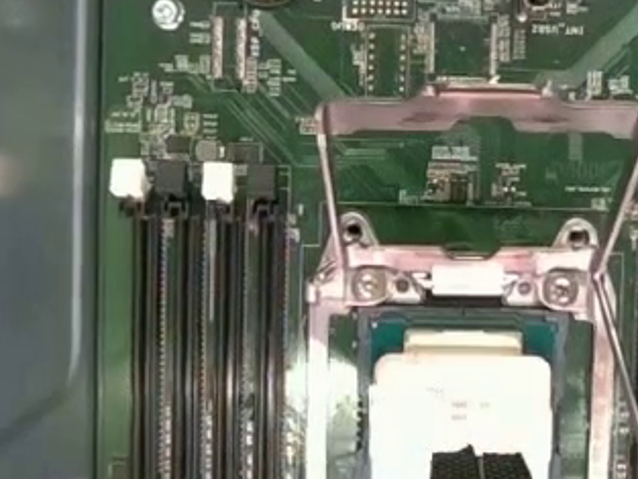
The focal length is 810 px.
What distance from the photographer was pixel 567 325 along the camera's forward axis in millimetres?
195

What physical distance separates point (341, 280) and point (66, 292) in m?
0.065

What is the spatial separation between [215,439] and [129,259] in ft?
0.163

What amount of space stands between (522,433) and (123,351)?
101 millimetres

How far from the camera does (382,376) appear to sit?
19.8 centimetres

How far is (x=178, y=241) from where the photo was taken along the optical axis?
8.05 inches

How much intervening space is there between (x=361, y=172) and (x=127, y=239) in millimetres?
60

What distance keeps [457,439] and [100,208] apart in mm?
104

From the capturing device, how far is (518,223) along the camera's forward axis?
0.198 m

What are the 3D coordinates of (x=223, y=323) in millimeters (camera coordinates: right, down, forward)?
(-23, 20, 207)

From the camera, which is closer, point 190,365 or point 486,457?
point 486,457

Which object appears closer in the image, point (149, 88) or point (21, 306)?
point (21, 306)

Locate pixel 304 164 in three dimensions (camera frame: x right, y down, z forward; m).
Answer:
(-0.003, -0.019, 0.203)

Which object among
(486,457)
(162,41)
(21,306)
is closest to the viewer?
(486,457)

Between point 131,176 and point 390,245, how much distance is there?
0.063 m

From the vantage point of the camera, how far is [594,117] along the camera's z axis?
5.51 inches

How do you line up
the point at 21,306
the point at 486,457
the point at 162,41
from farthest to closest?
1. the point at 162,41
2. the point at 21,306
3. the point at 486,457

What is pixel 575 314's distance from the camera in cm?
19.6

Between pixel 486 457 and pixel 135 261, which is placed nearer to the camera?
pixel 486 457

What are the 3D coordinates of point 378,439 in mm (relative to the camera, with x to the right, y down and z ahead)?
(15, 48, 200)

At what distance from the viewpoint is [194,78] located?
8.02 inches

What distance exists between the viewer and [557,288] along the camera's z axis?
0.195 m

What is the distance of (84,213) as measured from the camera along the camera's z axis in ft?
0.675
